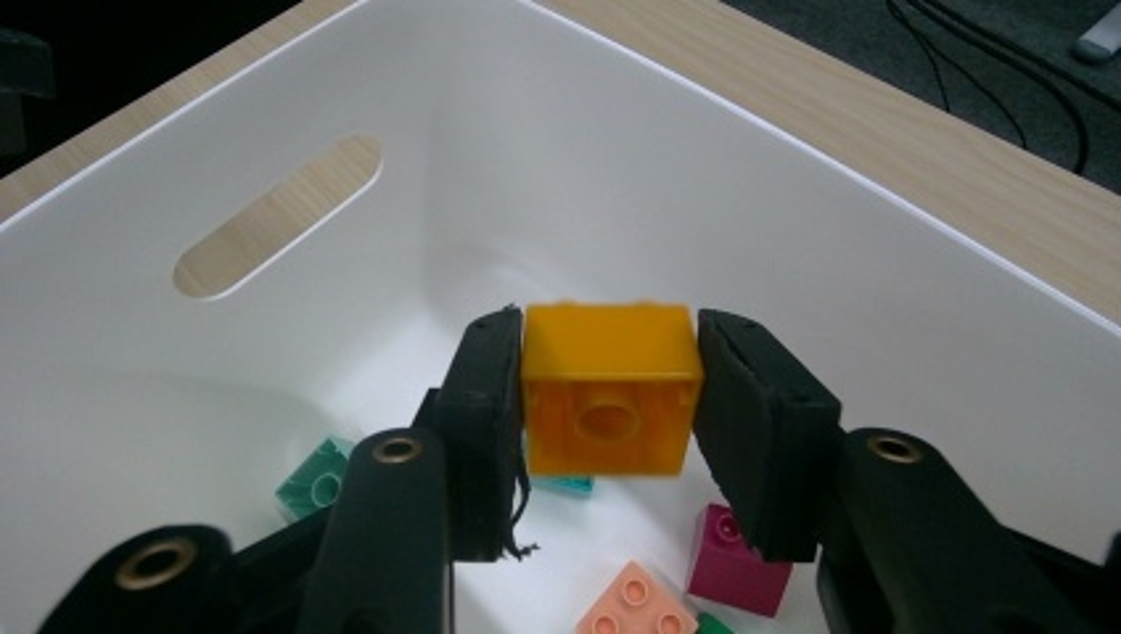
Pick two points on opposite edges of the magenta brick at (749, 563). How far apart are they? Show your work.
True span ≈ 3.4 cm
Edges: (693, 546), (789, 575)
Apparent span = √((789 - 693)² + (575 - 546)²) = 100 px
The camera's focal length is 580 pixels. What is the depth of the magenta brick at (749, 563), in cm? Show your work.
Distance from the camera = focal length × true span / apparent span = 580 × 3.4 / 100 = 19.7 cm
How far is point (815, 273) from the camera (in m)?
0.161
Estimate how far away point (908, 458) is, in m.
0.067
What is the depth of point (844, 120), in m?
0.337
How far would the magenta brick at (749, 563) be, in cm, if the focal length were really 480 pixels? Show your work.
Distance from the camera = focal length × true span / apparent span = 480 × 3.4 / 100 = 16.3 cm
